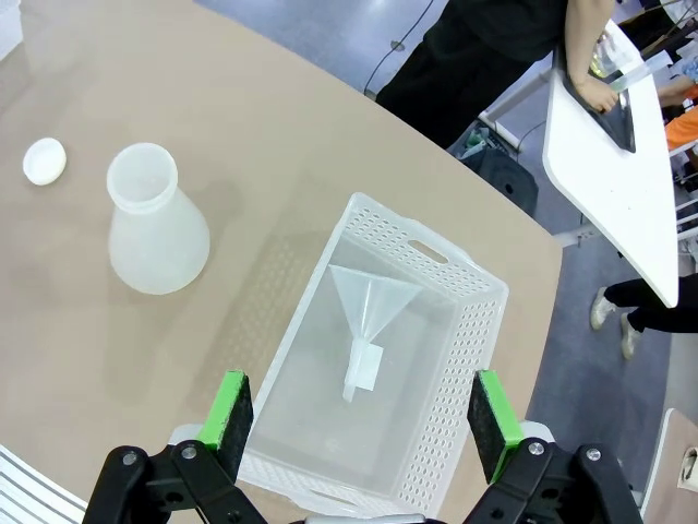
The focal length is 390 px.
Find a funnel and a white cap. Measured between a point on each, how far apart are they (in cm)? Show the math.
Funnel: pixel (374, 299), depth ≈ 44.5 cm
White cap: pixel (45, 158), depth ≈ 32.9 cm
Gap across the image ≈ 39.6 cm
Depth gap = 44.5 − 32.9 = 11.6 cm
Straight-line distance = √(gap across the image² + depth gap²) = √(39.6² + 11.6²) = 41.3 cm
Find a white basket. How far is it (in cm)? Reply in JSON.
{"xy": [459, 286], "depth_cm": 46.5}
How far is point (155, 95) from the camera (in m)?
0.400
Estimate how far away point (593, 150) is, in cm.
73.3
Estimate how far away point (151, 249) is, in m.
0.279
